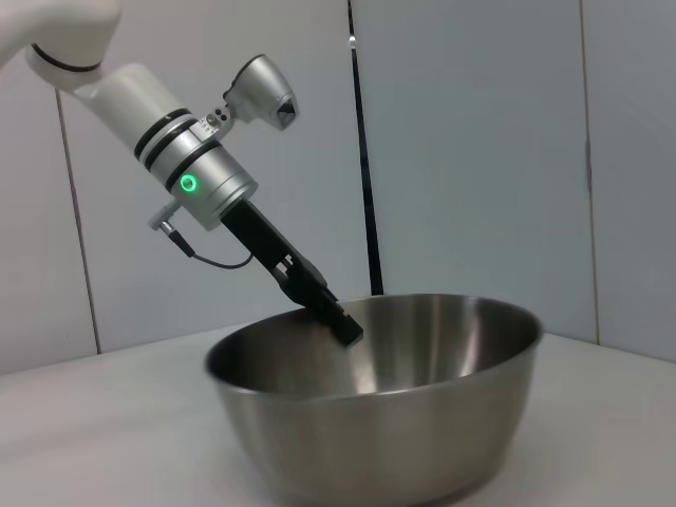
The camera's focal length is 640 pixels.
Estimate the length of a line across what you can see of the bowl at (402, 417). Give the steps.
True span: about 17.2 cm
Opposite edges: (226, 409), (527, 394)
Span in pixels = sqrt((527 - 226)^2 + (409 - 394)^2) = 301 px
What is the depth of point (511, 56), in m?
0.674
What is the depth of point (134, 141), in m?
0.472
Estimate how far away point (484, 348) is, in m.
0.465
